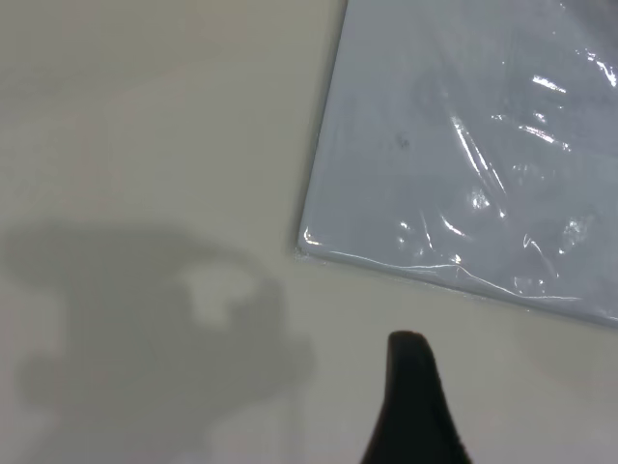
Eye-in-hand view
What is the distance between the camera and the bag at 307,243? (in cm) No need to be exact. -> 35 cm.
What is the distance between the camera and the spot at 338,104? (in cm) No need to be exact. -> 37 cm.
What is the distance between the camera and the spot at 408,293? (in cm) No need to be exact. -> 37 cm.
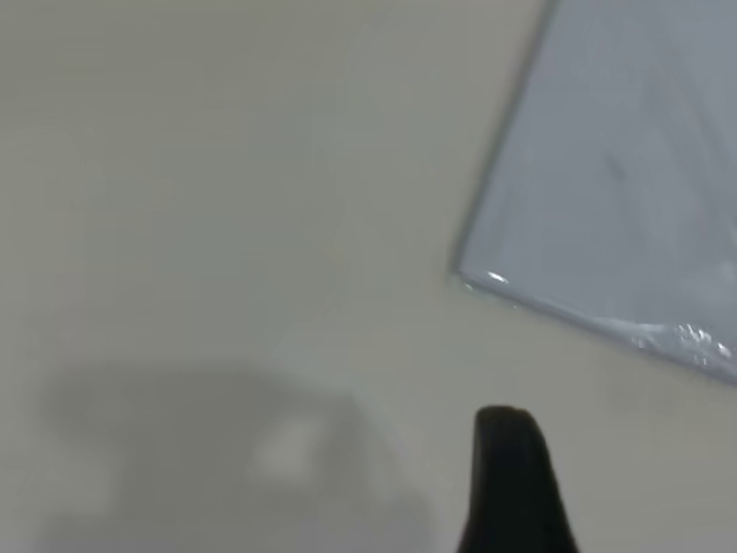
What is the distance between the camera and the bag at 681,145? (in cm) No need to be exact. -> 45 cm.
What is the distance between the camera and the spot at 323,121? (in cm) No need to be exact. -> 43 cm.
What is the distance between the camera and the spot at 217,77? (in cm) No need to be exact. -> 43 cm.
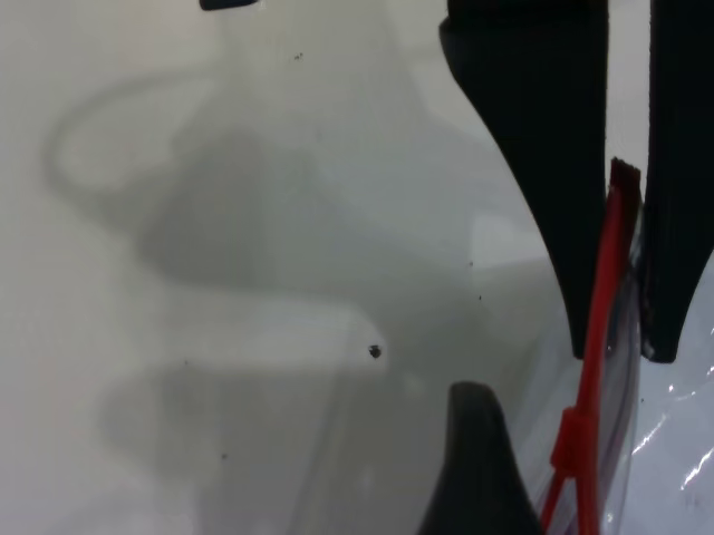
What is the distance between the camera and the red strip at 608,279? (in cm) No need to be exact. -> 11 cm.
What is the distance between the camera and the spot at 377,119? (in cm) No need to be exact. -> 25 cm.
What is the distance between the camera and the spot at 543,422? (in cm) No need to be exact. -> 23 cm.
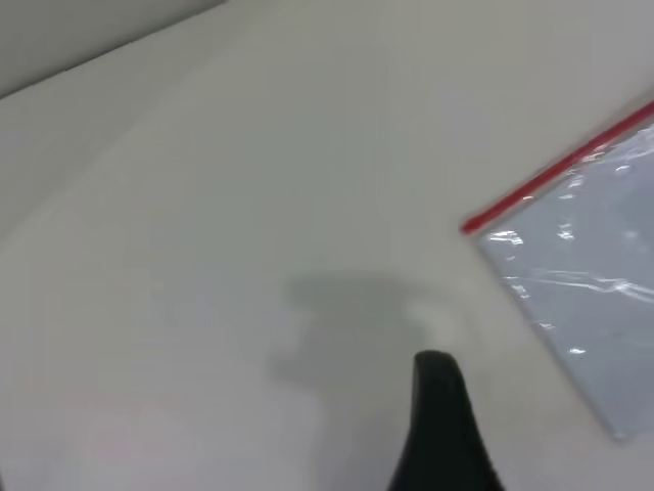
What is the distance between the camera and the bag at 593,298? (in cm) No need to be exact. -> 56 cm.
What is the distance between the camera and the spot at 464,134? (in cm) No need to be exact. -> 58 cm.
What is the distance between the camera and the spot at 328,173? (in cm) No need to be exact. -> 59 cm.
